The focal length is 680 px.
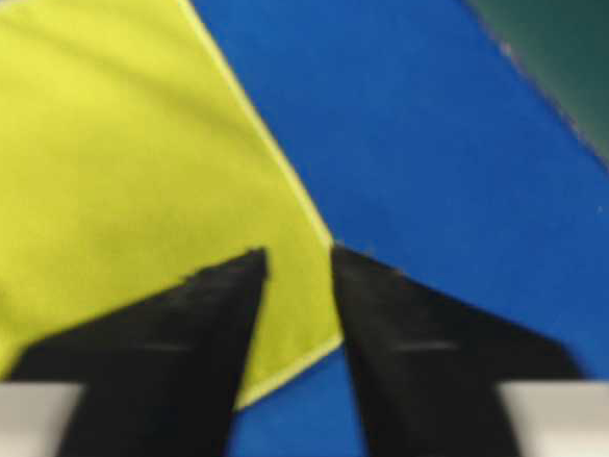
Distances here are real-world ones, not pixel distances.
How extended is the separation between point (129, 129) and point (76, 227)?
65 millimetres

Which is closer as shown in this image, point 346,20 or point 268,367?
point 268,367

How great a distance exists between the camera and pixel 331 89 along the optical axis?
392 millimetres

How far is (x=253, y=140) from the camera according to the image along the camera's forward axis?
37.0cm

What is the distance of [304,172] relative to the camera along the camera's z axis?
0.363m

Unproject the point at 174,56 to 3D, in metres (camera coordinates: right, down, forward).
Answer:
(-0.077, -0.101, 0.400)

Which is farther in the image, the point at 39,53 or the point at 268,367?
the point at 39,53

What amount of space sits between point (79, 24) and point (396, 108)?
0.198 m

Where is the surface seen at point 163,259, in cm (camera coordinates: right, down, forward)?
(-6.9, 1.5, 33.4)

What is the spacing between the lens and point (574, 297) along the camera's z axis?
12.94 inches

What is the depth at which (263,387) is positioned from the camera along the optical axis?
305 millimetres

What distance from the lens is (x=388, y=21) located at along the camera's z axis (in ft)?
1.371

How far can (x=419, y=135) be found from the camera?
0.375 m

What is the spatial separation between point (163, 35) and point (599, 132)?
25.9cm

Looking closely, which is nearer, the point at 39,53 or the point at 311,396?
the point at 311,396

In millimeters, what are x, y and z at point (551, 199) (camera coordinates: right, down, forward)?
(130, -15, 356)

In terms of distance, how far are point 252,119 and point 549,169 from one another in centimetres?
16.4

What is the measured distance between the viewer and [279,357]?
0.312 meters

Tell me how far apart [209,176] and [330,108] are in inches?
3.19

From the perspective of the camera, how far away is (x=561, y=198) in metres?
0.356

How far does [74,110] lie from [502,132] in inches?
9.38
